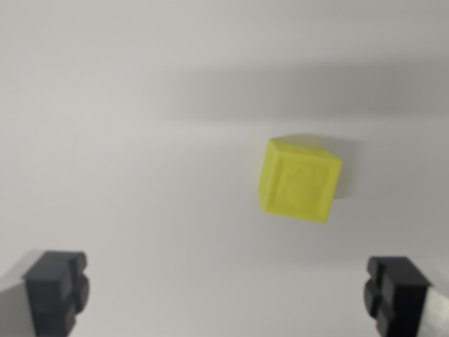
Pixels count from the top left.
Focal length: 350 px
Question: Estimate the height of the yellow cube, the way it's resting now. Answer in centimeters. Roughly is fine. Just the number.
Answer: 5

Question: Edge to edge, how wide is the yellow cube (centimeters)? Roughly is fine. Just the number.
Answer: 6

